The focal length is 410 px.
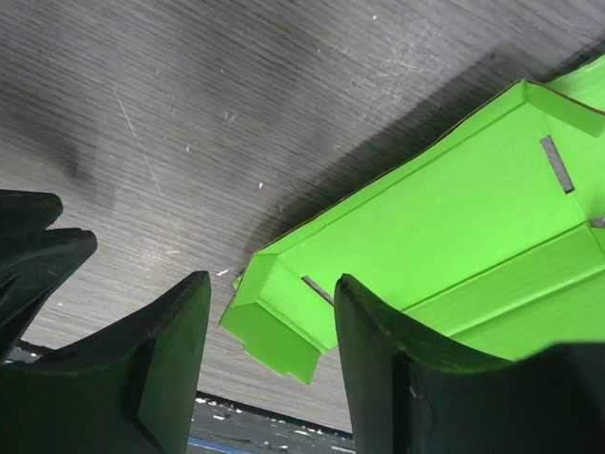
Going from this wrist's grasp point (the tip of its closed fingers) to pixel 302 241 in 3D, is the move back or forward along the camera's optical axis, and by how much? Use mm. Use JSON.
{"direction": "forward", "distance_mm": 50}

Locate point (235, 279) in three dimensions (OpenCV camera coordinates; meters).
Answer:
(-0.035, 0.028, 0.214)

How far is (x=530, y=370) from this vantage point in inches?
1.63

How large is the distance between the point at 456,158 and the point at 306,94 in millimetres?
69

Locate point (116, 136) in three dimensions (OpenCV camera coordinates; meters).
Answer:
(-0.076, -0.037, 0.162)

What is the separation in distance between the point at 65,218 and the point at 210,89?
0.320ft

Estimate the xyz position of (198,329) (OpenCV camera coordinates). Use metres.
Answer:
(-0.033, 0.032, 0.127)

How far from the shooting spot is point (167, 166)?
17.2cm

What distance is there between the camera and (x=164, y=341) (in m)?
0.088

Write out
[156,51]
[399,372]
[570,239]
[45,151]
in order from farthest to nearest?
[570,239] → [45,151] → [156,51] → [399,372]

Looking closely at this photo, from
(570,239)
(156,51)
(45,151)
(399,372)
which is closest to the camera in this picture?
(399,372)

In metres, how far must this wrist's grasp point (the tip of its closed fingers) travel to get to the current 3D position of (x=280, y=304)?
0.081

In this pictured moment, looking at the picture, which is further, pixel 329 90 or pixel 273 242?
pixel 273 242

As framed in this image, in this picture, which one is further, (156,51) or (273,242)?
(273,242)

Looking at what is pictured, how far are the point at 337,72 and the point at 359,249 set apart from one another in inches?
3.42

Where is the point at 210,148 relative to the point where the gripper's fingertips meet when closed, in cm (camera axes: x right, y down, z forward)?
(-2.6, -5.3, 1.9)

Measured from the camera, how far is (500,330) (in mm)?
214

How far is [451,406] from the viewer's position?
53 millimetres

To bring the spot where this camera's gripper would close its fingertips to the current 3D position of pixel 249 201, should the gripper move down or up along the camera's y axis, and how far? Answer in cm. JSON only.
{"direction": "up", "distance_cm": 3.1}

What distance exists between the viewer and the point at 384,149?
0.171m

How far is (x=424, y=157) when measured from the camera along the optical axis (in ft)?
0.570

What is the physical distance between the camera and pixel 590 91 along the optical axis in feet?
0.503

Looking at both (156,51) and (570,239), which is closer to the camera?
(156,51)

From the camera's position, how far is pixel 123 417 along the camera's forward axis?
0.065 metres

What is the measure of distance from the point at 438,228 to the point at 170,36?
0.141 m

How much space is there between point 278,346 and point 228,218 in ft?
0.265
